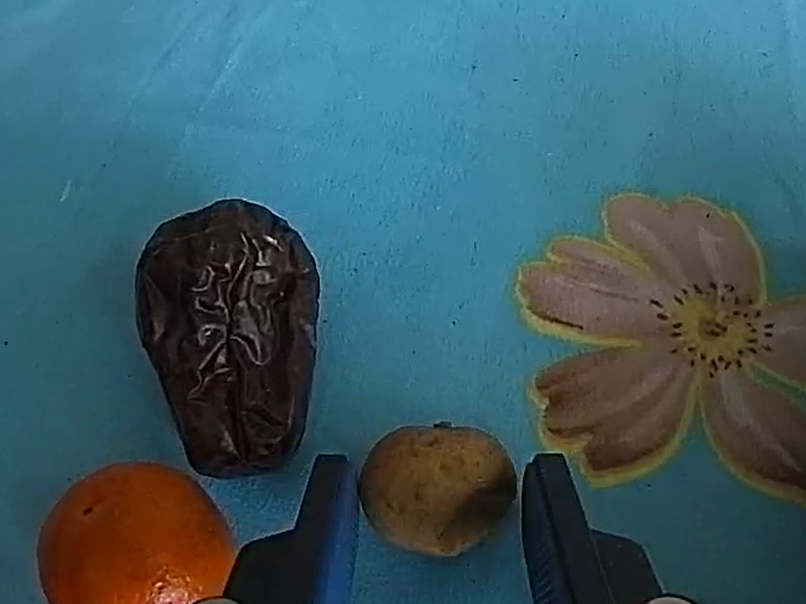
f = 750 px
Would you mind estimating how wide the dark wrinkled fruit at pixel (230, 287) is? (in inches) Leave out the unit.
1.3
Say which is nearer to the lens: the dark wrinkled fruit at pixel (230, 287) or the orange at pixel (135, 540).
orange
